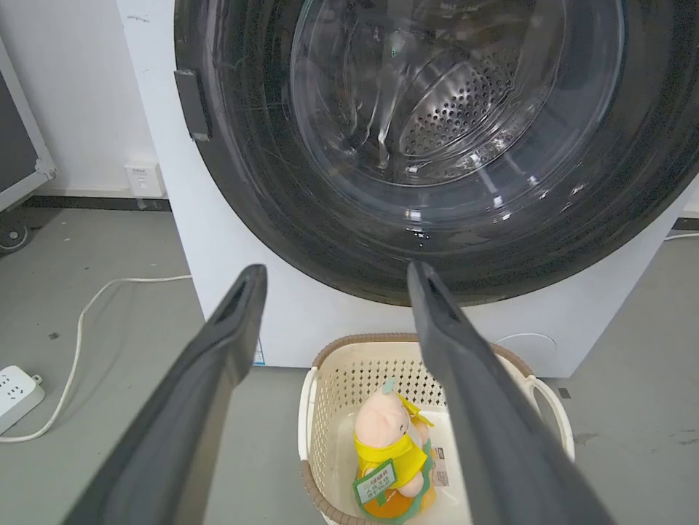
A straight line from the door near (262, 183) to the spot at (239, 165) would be 1.1 in long.
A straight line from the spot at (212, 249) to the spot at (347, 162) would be 8.0 in long.
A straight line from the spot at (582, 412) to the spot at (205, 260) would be 25.3 in long.
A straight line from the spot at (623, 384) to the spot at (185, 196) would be 30.5 in long.
